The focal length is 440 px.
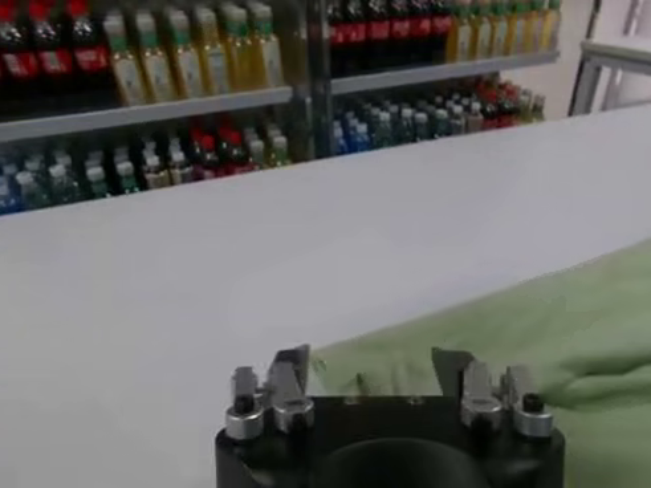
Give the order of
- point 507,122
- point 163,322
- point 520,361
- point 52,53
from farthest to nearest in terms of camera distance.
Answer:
point 507,122 → point 52,53 → point 163,322 → point 520,361

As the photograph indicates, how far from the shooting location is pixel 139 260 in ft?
1.391

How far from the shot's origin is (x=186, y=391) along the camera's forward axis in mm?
296

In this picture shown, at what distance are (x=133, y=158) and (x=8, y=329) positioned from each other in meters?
1.052

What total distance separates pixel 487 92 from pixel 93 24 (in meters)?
1.217

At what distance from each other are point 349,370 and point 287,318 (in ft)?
0.244

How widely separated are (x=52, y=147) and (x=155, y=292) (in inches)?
44.55

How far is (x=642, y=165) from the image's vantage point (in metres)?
0.557

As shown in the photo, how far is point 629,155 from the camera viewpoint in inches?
22.96

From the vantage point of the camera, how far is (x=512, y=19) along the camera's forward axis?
4.510ft

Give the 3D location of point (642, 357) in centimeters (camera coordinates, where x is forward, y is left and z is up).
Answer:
(28.1, -21.4, -7.6)

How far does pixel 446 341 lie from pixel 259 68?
106.7 cm

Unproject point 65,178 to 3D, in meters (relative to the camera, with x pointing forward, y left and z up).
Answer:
(1.137, 0.656, 0.165)

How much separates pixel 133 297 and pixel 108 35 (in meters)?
0.915

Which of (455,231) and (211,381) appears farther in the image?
(455,231)

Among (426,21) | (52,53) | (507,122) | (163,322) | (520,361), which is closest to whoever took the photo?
(520,361)

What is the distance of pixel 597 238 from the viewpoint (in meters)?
0.421

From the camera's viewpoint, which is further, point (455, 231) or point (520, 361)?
point (455, 231)

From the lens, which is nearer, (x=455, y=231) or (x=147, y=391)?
(x=147, y=391)

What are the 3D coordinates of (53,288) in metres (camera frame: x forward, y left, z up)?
(0.395, 0.239, -0.039)

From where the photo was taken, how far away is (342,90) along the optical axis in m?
1.281

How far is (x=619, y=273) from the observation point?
36.7 centimetres

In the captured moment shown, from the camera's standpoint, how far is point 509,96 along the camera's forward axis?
4.948 feet
